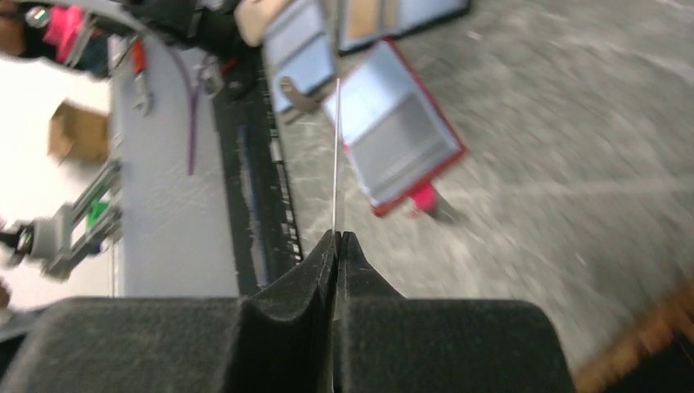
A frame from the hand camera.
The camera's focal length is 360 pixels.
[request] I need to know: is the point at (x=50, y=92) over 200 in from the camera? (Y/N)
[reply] N
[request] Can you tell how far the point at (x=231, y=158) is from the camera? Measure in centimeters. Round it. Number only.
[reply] 52
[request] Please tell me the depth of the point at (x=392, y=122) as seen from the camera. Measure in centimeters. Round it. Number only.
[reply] 33
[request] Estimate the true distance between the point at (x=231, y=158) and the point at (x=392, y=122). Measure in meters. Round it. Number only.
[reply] 0.28
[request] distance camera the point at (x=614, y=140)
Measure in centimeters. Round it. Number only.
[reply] 24
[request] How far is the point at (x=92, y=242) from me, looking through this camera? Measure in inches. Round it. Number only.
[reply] 33
